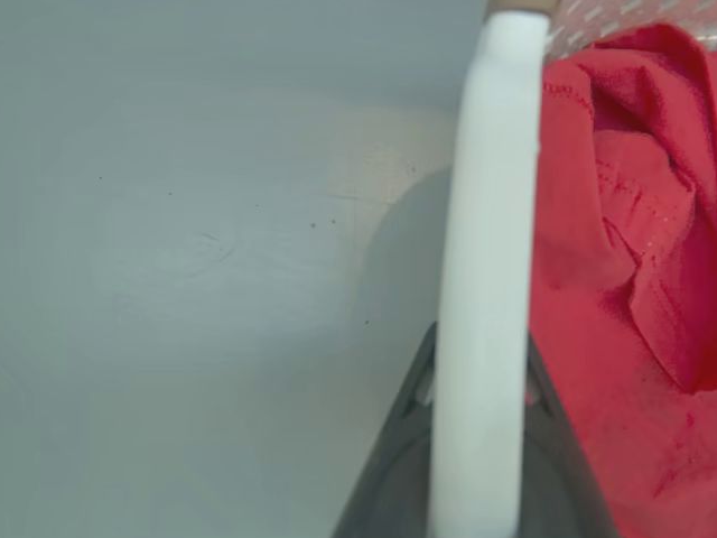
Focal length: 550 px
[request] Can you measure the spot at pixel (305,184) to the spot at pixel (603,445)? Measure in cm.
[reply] 13.6 cm.
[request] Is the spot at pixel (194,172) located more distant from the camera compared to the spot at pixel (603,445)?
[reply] Yes.
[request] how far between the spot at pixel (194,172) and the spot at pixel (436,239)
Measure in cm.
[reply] 8.7 cm.
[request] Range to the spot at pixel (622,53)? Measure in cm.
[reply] 15.9 cm.
